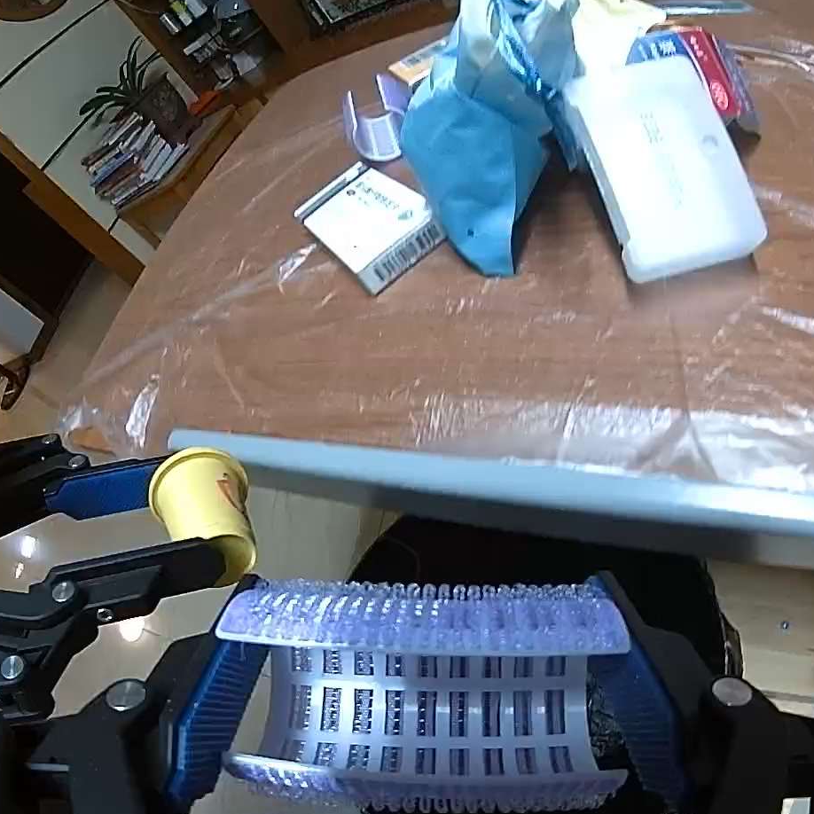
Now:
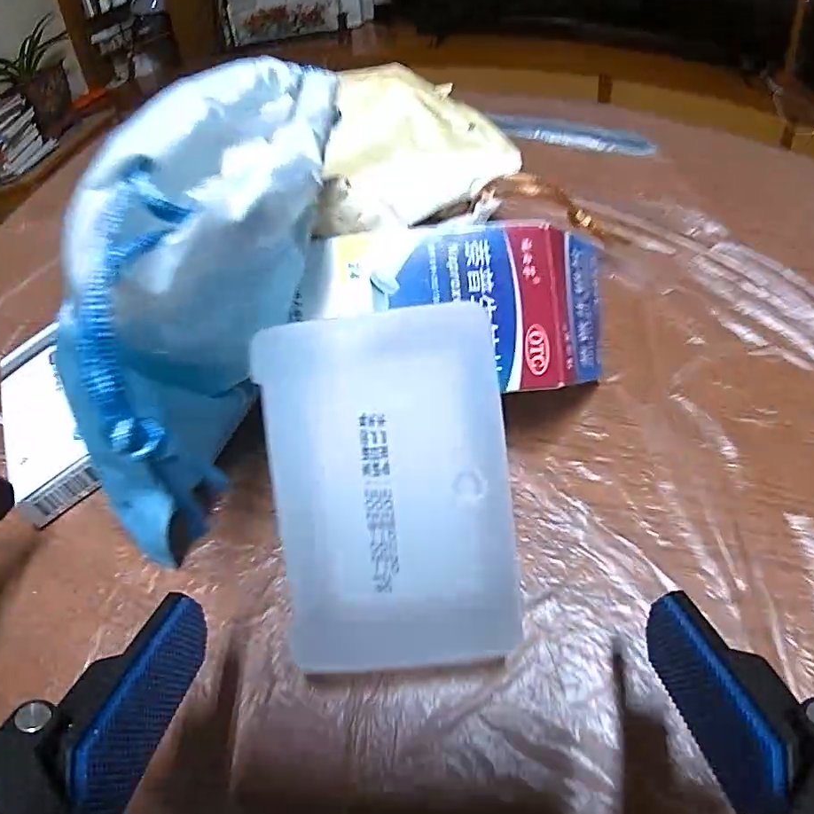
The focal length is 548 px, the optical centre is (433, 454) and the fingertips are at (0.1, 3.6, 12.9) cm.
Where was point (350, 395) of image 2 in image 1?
[630, 105]
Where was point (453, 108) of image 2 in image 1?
out of view
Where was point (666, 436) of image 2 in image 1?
out of view
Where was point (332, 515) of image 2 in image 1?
[639, 169]
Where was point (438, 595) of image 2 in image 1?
[711, 204]
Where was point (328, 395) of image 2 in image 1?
[618, 106]
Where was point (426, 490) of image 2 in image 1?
[687, 149]
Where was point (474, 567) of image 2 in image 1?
[727, 189]
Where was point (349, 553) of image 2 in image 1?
[655, 188]
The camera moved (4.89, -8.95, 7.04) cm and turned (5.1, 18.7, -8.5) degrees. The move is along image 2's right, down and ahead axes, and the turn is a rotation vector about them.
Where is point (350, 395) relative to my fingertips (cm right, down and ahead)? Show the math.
Match in image 1: (630, 105)
Lens distortion: too large to triangulate
Estimated depth ≈ 11.5 cm
Right of the camera = (x - centre x) · depth / focal length = (350 - 433) · 11.5 / 548 = -1.7 cm
Down from the camera = (y - centre y) · depth / focal length = (395 - 454) · 11.5 / 548 = -1.2 cm
Offset = (right, down, depth) - fingertips = (-1.7, -1.2, 11.5) - (0.1, 3.6, 12.9) = (-1.8, -4.8, -1.4) cm
Between the fingers? no
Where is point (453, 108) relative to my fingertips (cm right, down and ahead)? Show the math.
Match in image 1: out of view, so can't triangulate
Estimated depth ≈ 20.9 cm
Right of the camera ≈ 0.9 cm
Down from the camera ≈ -15.4 cm
Offset = (right, down, depth) - fingertips = (0.9, -15.4, 20.9) - (0.1, 3.6, 12.9) = (0.8, -19.0, 8.0) cm
Between the fingers? no
